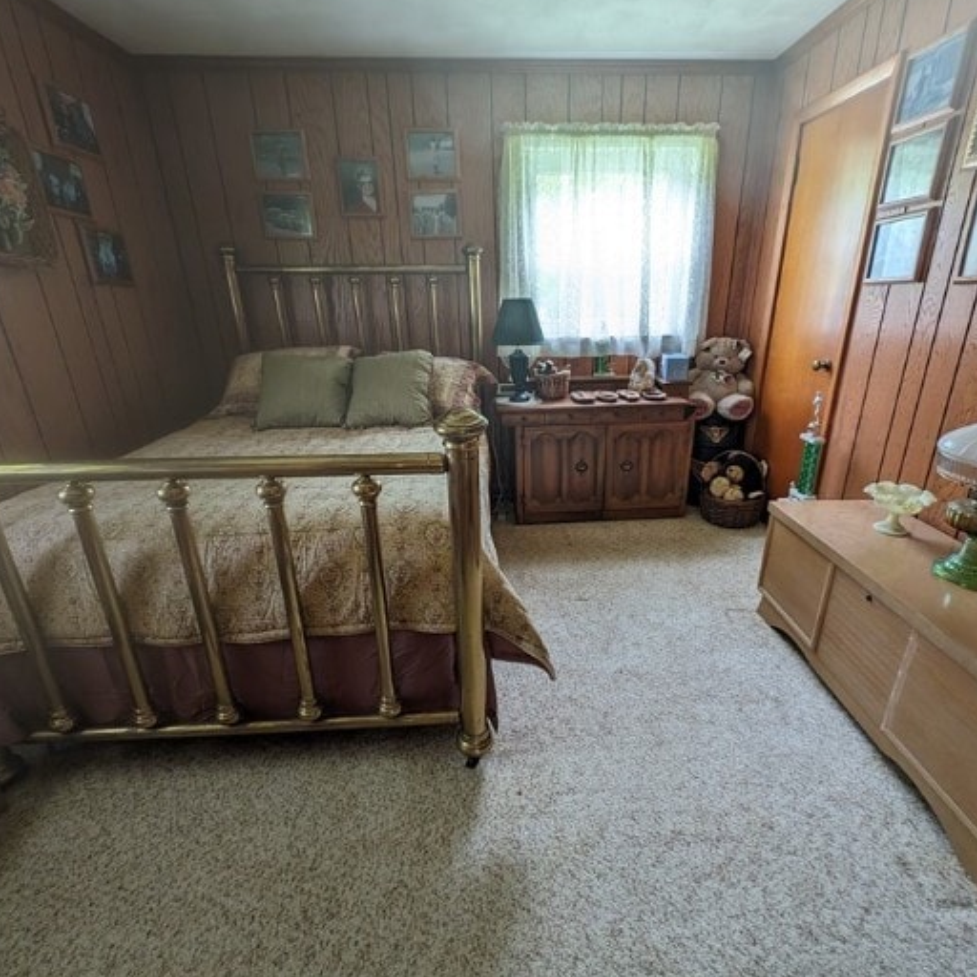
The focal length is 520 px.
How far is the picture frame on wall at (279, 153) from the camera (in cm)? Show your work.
Endpoints: (252, 155), (306, 155)
Physical size ≈ 29.6 cm
Apparent size = 306 − 252 = 54 px
Depth = focal length × physical size / apparent size = 520 × 29.6 / 54 = 285.0 cm
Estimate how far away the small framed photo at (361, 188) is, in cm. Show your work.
Endpoints: (358, 160), (359, 216)
Physical size ≈ 31.5 cm
Apparent size = √((359 − 358)² + (216 − 160)²) = 56 px
Depth = focal length × physical size / apparent size = 520 × 31.5 / 56 = 292.5 cm
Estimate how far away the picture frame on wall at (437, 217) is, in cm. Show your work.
Endpoints: (434, 189), (434, 239)
Physical size ≈ 28.7 cm
Apparent size = 239 − 189 = 50 px
Depth = focal length × physical size / apparent size = 520 × 28.7 / 50 = 298.5 cm
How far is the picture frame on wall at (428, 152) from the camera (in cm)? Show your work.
Endpoints: (406, 155), (457, 155)
Physical size ≈ 28.3 cm
Apparent size = 457 − 406 = 51 px
Depth = focal length × physical size / apparent size = 520 × 28.3 / 51 = 288.5 cm
